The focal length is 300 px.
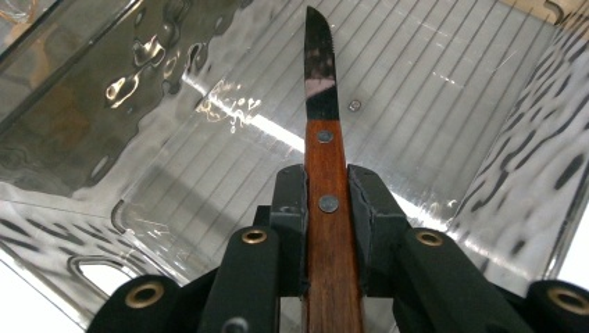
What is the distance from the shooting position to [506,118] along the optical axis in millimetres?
167

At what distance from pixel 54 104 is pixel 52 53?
18 millimetres

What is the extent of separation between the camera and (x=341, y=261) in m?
0.074

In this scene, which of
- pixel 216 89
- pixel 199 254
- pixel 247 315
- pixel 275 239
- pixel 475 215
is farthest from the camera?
pixel 216 89

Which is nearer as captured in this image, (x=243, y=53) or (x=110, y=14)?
(x=110, y=14)

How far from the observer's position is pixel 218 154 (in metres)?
0.167

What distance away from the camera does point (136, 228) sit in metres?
0.159

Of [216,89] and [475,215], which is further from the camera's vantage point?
[216,89]

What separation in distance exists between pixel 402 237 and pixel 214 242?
0.111 meters

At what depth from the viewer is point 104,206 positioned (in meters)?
0.157

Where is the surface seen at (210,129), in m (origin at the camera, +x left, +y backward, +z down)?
(0.047, -0.171, -0.021)

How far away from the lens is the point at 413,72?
0.177m

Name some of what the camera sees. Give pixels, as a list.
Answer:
- knife [322,139]

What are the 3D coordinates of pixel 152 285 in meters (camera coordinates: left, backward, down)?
(0.027, -0.057, 0.022)

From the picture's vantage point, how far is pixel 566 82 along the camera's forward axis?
0.131 meters

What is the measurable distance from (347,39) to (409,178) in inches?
3.62

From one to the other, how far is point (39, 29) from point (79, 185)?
0.063 metres

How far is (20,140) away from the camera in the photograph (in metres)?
0.096
